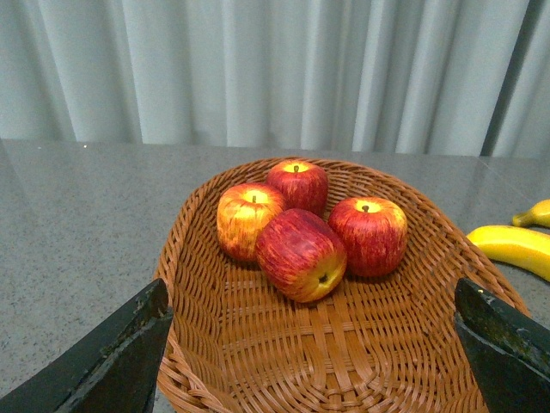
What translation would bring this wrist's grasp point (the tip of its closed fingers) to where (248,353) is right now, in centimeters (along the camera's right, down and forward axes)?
(-2.8, 7.9, 14.1)

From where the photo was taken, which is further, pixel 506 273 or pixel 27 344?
pixel 506 273

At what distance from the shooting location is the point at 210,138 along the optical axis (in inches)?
27.90

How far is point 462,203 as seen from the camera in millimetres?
479

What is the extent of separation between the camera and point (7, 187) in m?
0.495

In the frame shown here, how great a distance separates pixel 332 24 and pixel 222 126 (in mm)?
270

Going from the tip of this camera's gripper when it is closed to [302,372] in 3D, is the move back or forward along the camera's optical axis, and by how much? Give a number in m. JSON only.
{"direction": "forward", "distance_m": 0.129}

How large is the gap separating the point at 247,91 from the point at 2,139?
1.621 ft

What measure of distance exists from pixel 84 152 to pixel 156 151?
0.127m

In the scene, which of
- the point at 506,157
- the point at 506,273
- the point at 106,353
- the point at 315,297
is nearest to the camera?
the point at 106,353

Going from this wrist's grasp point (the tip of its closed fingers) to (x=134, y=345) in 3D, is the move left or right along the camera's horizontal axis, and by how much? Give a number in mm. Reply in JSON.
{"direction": "left", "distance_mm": 41}

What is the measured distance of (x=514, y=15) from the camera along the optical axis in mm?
527

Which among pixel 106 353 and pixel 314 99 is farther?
pixel 314 99

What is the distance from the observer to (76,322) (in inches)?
11.09

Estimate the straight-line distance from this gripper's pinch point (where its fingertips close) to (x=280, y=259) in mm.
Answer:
159

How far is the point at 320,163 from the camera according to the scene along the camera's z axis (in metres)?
0.416

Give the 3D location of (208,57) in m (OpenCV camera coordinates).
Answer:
(-0.119, -0.275, 0.609)

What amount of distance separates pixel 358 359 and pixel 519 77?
0.594 m

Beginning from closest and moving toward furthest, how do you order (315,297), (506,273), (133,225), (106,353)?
1. (106,353)
2. (315,297)
3. (506,273)
4. (133,225)

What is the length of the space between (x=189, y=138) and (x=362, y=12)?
385 millimetres

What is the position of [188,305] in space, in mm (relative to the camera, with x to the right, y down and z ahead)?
(-60, 65, 239)

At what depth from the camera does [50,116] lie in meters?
0.688

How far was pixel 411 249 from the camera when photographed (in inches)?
12.63

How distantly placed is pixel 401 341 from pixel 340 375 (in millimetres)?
59

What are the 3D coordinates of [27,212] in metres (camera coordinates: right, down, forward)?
(-0.318, 0.001, 0.435)

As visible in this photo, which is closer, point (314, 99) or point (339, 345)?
point (339, 345)

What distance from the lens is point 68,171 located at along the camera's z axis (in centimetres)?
54.4
